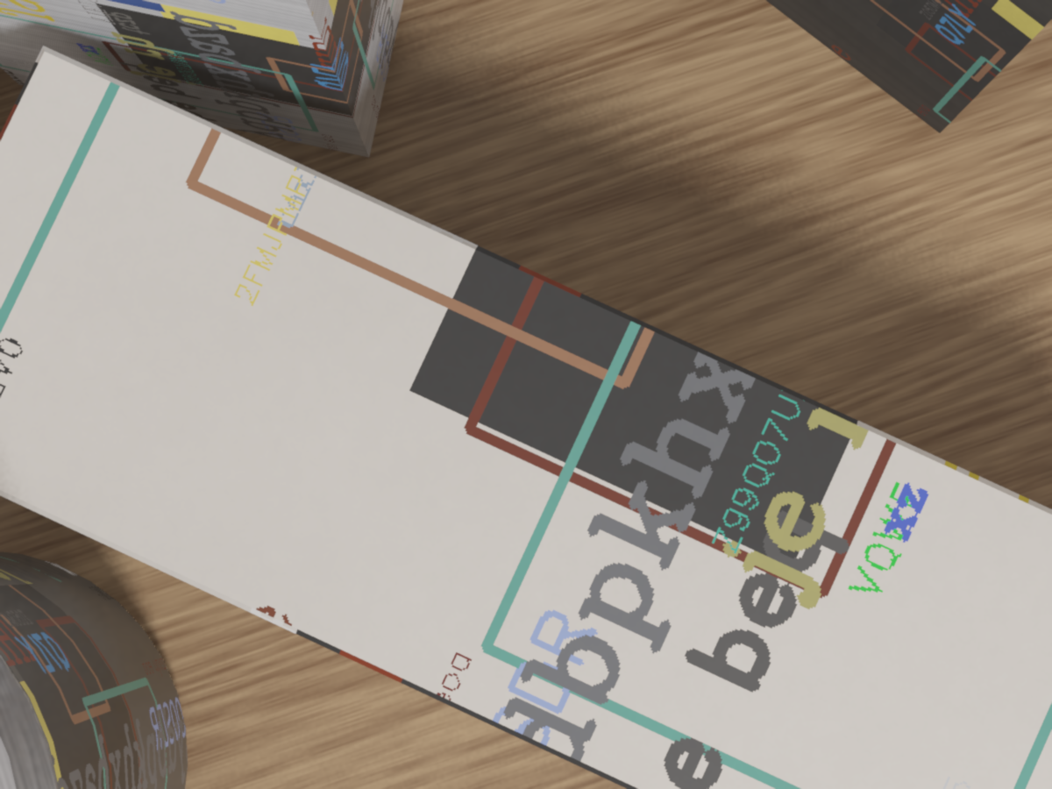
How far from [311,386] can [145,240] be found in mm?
33

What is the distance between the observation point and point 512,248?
0.384 meters

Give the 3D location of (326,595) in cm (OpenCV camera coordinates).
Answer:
(-2.9, 3.0, 31.2)

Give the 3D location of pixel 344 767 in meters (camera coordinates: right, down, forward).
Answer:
(-0.032, 0.067, 0.377)

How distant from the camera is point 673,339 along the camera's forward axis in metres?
0.315

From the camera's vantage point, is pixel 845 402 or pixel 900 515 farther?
pixel 845 402

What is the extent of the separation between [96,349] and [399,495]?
1.98 inches

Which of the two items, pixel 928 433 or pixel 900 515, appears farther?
pixel 928 433

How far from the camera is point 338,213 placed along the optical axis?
1.036 ft

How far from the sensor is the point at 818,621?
31.1cm

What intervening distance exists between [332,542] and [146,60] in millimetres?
86

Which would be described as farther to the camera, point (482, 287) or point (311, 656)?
point (311, 656)

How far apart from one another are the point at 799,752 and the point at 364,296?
93mm

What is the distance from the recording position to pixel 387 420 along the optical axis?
31.4cm

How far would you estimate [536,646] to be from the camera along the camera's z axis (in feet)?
1.020

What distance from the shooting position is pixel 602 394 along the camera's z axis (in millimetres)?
314

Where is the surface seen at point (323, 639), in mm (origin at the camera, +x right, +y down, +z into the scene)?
(-30, 36, 311)

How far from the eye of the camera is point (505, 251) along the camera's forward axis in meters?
0.384

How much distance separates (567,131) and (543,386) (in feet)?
0.280

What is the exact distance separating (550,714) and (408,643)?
23mm

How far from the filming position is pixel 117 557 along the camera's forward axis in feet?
1.245
